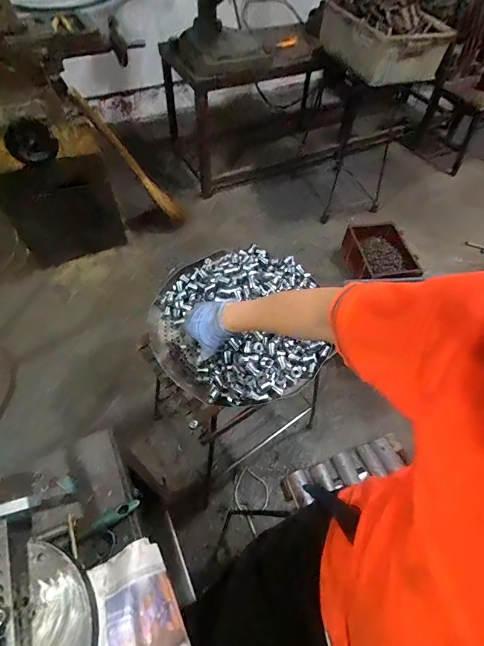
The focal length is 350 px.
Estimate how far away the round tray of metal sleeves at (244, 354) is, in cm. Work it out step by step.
Endpoints: (153, 350), (333, 350)
Real span ≈ 37.8 cm
Apparent span = 333 − 153 = 180 px
Depth = focal length × real span / apparent span = 350 × 37.8 / 180 = 73.5 cm
